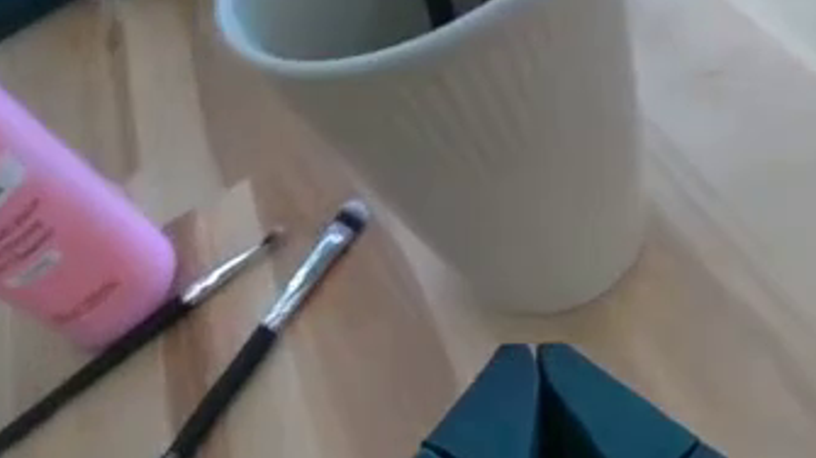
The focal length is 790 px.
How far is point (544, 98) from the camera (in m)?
0.147
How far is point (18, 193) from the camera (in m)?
0.223
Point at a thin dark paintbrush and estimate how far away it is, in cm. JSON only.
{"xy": [176, 308], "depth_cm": 26.6}
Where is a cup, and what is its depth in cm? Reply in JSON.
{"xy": [473, 113], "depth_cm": 14.3}
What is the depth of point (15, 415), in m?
0.268
